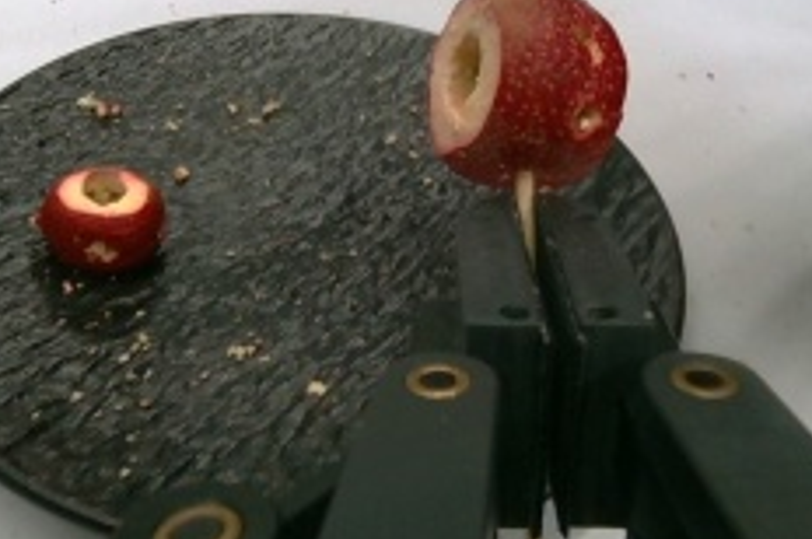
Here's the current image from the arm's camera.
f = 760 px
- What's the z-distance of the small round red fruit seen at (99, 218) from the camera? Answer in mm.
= 187
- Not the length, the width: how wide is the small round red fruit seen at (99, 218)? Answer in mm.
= 30
